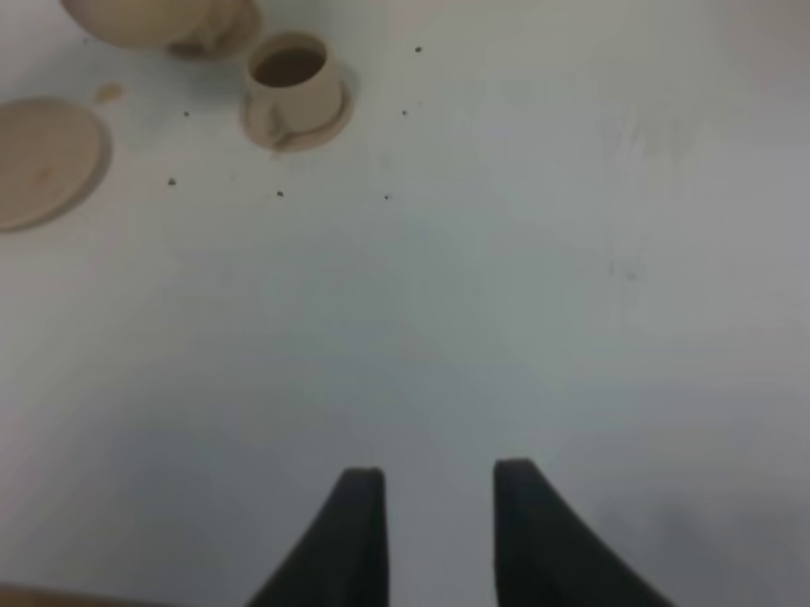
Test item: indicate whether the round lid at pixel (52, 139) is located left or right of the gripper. left
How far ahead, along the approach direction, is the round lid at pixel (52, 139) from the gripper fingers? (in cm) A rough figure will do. 39 centimeters
